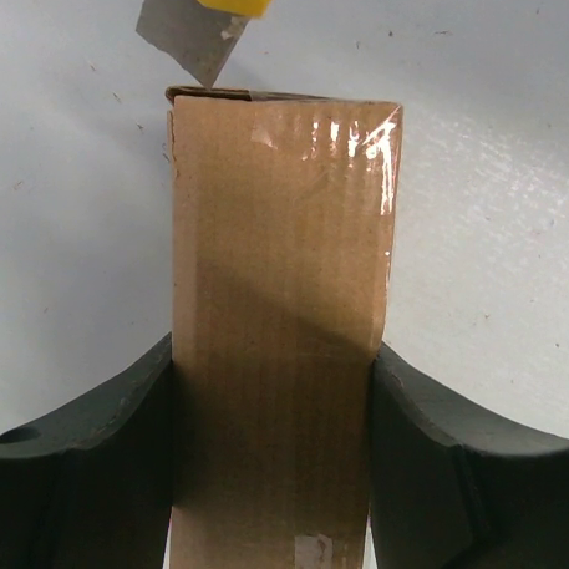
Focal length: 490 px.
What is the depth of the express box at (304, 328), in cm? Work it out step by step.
Physical size ~ 5.0 cm
Endpoints: (173, 328), (382, 328)
Apparent size = 382 - 173 = 209 px
Distance from the camera = focal length * physical size / apparent size = 490 * 5.0 / 209 = 11.7 cm
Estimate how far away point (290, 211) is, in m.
0.11
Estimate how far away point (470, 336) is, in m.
0.21
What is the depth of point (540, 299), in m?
0.20
